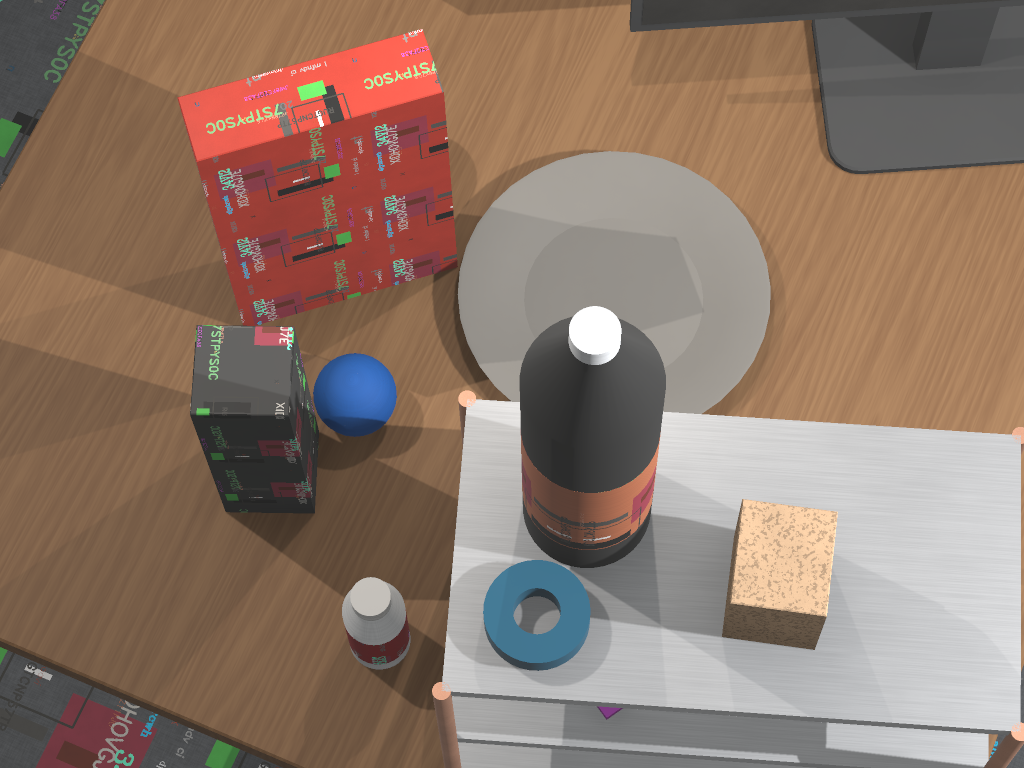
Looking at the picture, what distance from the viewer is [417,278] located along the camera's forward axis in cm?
208.8

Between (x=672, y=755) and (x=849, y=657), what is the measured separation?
0.180 meters

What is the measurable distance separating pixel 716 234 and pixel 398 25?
1.110 feet

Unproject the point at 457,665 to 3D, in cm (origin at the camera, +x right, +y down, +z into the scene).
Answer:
(-3.6, 18.8, 168.6)

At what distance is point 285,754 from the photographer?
1.942m

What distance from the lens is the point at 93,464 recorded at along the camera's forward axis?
203.2 cm

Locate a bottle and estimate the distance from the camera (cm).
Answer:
(376, 623), 187.8 cm

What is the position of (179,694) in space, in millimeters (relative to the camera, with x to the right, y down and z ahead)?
(-259, 242, 1961)

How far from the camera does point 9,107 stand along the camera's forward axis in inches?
126.09

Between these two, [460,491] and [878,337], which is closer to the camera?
[460,491]

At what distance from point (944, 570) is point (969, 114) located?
0.559 m

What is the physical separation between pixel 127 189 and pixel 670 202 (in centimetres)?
45.7

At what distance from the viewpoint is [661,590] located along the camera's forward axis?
170.3cm

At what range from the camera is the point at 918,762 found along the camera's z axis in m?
1.790

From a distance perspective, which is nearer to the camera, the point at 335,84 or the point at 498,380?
the point at 335,84

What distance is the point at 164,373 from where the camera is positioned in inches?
81.14

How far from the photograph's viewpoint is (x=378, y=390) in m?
1.990
